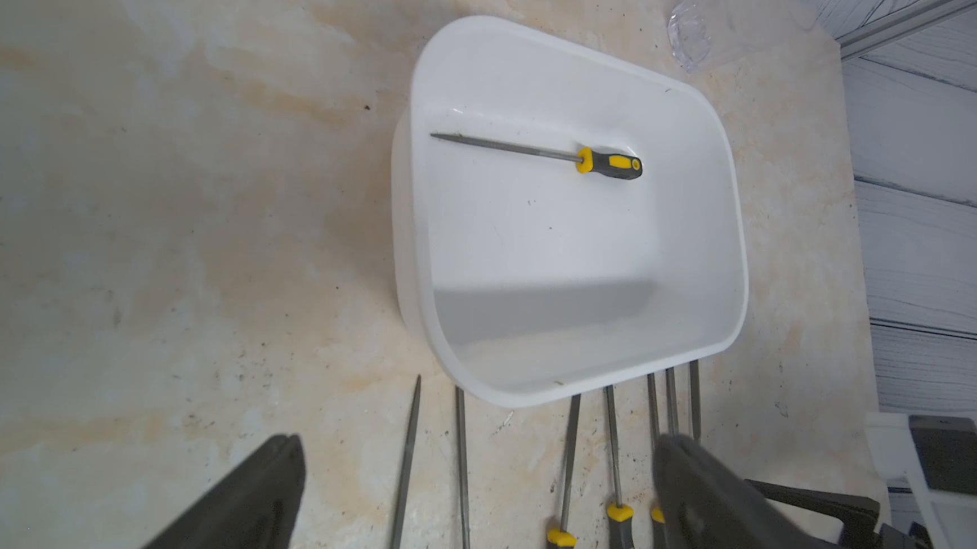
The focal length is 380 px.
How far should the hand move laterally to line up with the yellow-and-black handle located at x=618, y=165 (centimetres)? right by 11.5 centimetres
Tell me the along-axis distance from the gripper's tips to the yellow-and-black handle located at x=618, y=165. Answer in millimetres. 203 millimetres
